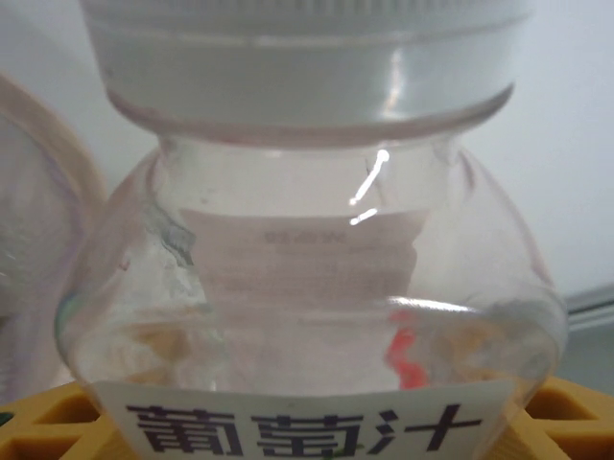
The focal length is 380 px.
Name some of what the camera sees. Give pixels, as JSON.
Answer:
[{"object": "white-capped bottle", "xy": [307, 287]}]

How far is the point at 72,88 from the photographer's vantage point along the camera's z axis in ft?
1.22

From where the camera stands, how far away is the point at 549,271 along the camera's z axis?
0.74 metres

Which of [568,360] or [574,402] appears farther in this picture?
[568,360]

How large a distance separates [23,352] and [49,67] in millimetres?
298

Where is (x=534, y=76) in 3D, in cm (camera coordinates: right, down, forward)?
(26.3, -17.5, 42.3)

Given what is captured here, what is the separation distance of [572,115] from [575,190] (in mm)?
152

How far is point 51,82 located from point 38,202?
21.5 cm

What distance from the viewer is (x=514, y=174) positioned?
1.771 feet

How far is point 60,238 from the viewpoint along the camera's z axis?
0.21 m

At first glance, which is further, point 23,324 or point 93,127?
point 93,127

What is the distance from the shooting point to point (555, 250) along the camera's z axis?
2.252 ft

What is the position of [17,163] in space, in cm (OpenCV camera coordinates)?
(-16.2, -3.8, 21.2)

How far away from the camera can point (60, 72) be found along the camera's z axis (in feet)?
1.18

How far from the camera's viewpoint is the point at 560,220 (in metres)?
0.62

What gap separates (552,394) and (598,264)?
2.767ft

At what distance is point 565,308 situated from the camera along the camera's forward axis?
82.4 cm
